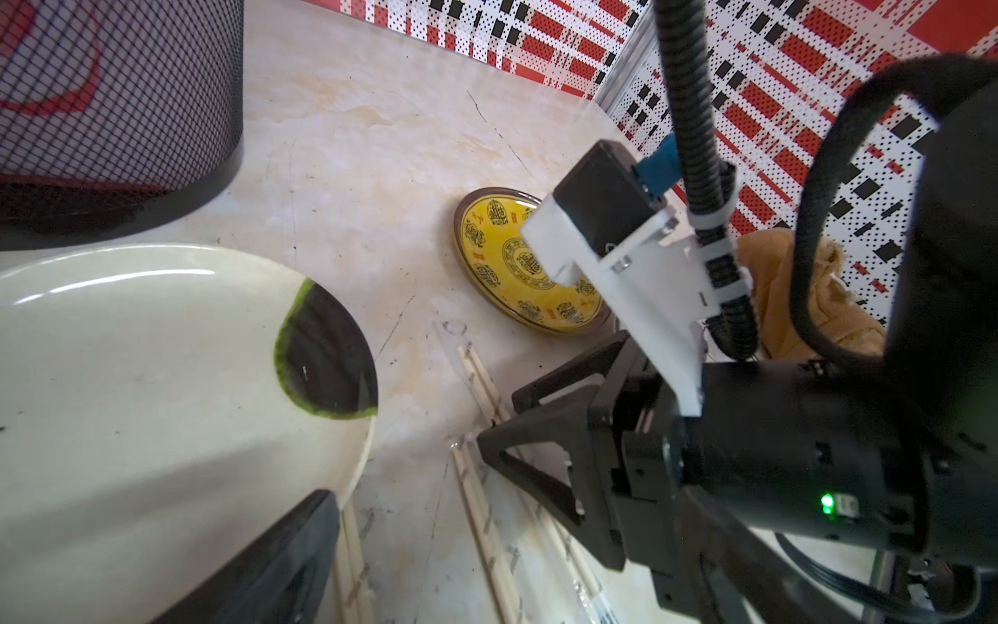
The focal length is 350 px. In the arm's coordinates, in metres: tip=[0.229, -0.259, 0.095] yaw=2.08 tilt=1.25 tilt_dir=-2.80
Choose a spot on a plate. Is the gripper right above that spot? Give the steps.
Plate: pixel (500, 263)
Where the gripper would land: (420, 560)
Error right in the image ≈ 0.034 m
Error up in the image ≈ 0.190 m
Image right, in the arm's axes = (cos(yaw), sin(yaw)) = (cos(2.08), sin(2.08)) = (-0.487, 0.873)
Image up, in the arm's axes = (-sin(yaw), cos(yaw)) = (-0.873, -0.487)
Move = error right × image right + error up × image up = 0.034 × (-0.487, 0.873) + 0.190 × (-0.873, -0.487) = (-0.182, -0.063) m
New position = tip + move = (0.229, -0.259) + (-0.182, -0.063) = (0.047, -0.322) m
Distance to move = √((-0.182)² + (-0.063)²) = 0.193 m
Lined up (within 0.02 m)? 0.193 ≥ 0.02, so no
